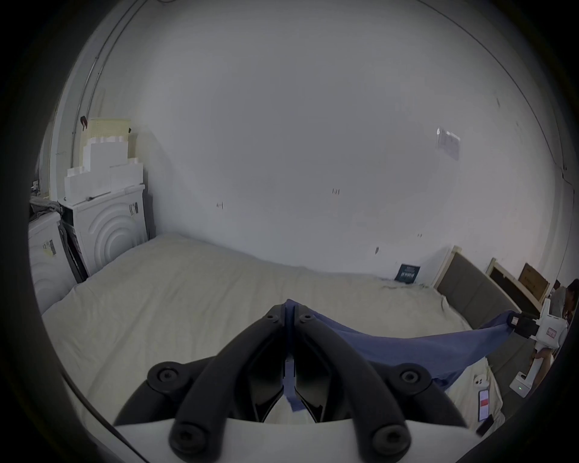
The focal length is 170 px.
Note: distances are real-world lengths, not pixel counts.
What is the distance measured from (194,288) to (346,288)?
74.2 centimetres

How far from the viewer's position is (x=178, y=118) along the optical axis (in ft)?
2.594

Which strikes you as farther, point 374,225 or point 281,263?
point 281,263

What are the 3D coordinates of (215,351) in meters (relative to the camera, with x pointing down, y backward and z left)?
(0.367, -0.407, 0.228)

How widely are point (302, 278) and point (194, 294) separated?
0.535 metres

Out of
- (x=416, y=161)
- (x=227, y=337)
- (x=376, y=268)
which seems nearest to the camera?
(x=227, y=337)

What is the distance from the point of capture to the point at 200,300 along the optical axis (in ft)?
1.915

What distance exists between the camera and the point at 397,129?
2.266ft

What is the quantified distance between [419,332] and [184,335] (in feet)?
3.107

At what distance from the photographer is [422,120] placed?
0.636 metres

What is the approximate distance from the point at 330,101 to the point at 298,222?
2.252 feet

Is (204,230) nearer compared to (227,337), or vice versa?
(227,337)

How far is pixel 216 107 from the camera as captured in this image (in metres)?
0.757

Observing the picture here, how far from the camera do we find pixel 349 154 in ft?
2.573

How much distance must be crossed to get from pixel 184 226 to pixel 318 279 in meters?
0.948

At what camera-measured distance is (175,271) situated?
2.289 ft

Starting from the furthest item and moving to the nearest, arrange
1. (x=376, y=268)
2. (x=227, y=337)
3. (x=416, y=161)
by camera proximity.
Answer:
(x=376, y=268), (x=416, y=161), (x=227, y=337)

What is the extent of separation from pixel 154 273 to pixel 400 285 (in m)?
1.388

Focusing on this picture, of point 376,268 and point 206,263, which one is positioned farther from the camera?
point 376,268

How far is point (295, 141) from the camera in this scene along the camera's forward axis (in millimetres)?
794

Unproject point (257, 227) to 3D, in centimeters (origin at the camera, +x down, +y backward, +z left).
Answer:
(-2.9, -98.2, 19.0)

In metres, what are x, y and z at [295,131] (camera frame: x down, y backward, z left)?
(-0.515, -0.776, -0.027)

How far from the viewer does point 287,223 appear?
95.1cm
